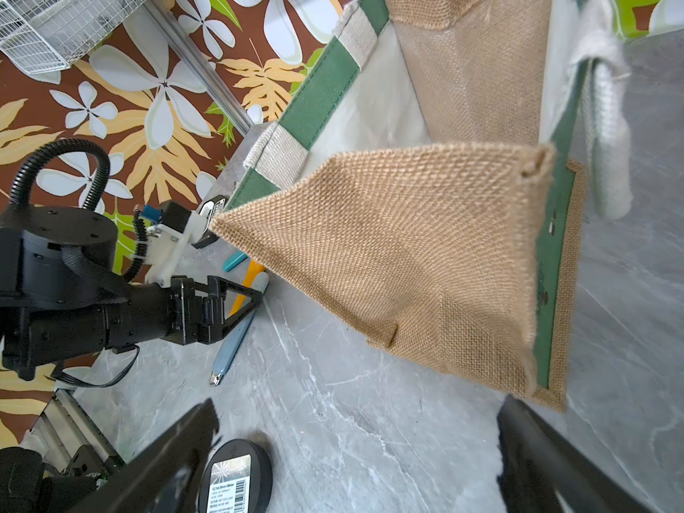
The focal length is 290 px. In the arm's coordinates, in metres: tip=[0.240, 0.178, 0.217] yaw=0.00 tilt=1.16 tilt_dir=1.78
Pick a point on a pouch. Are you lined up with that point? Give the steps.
Pouch: at (408, 249)
Where the gripper would land if lowered straight down: (458, 464)
Error right in the picture ≈ 0.015 m, ignoring height (the point only appears left of the landing spot because of the viewpoint)
Error up in the picture ≈ 0.101 m
Picture right, in the arm's axes = (cos(yaw), sin(yaw)) = (cos(0.00), sin(0.00)) = (1.000, 0.000)
Picture up, in the arm's axes = (-sin(yaw), cos(yaw)) = (0.000, 1.000)
Move = error right * picture right + error up * picture up = 0.015 * (1.000, 0.000) + 0.101 * (0.000, 1.000) = (0.015, 0.101) m
New position = tip + move = (0.240, 0.178) + (0.015, 0.101) = (0.255, 0.279) m
Length of the move = sqrt(0.015^2 + 0.101^2) = 0.102 m
Lined up (within 0.02 m)? 0.102 >= 0.02, so no
